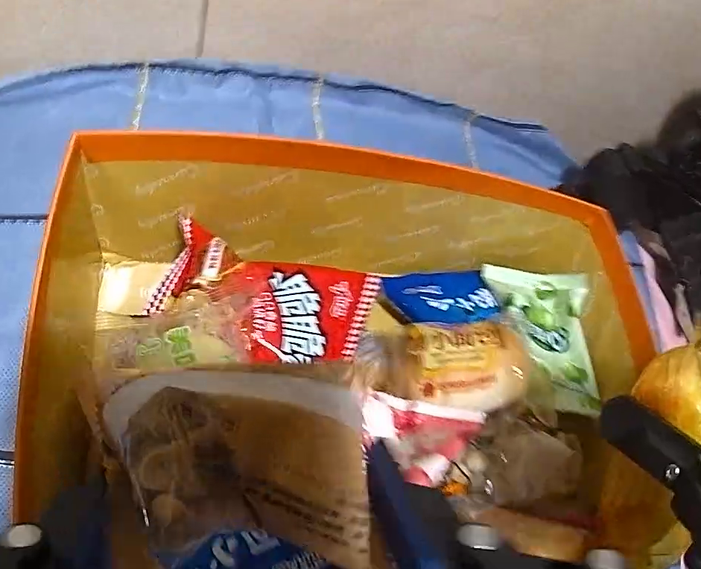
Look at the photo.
How far from the camera would you say the point at (x=275, y=165) is? Answer: Somewhere near 21.5 centimetres.
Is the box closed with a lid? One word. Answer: No
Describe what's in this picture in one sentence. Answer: An open box with an orange rim holds assorted packaged snacks and sits on a blue fabric surface above a tiled floor, with dark gripper parts at the edge of the view.
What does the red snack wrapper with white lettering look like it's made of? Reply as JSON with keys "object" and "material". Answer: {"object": "red snack wrapper", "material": "plastic film"}
